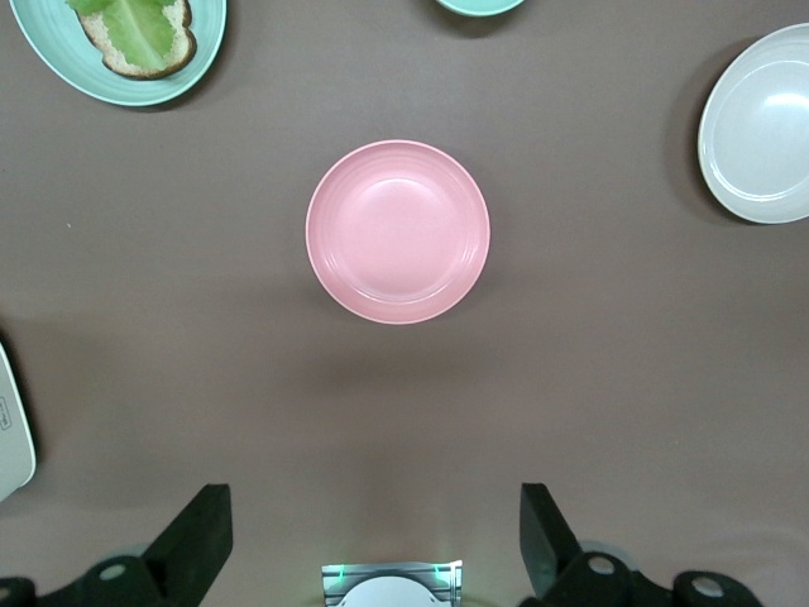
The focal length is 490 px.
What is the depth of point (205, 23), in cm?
47.9
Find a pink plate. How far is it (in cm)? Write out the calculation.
Position in the image: (397, 230)
Edge pixels: (305, 232), (489, 232)
Span in the image = 489 − 305 = 184 px
Actual span ≈ 19.8 cm
Distance = focal length × actual span / span in the image = 490 × 19.8 / 184 = 52.7 cm
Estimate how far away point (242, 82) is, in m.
0.502
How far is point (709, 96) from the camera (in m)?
0.497
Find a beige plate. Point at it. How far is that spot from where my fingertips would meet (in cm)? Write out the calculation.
Where the fingertips would meet: at (377, 494), depth ≈ 16.4 cm
Beige plate: at (762, 125), depth ≈ 51.6 cm
Ahead = object depth − fingertip depth = 51.6 − 16.4 = 35.2 cm
Right of the fingertips ≈ 38.7 cm
Down from the fingertips ≈ -25.7 cm
Distance = √(ahead² + right² + down²) = √(35.2² + 38.7² + (-25.7)²) = 58.3 cm
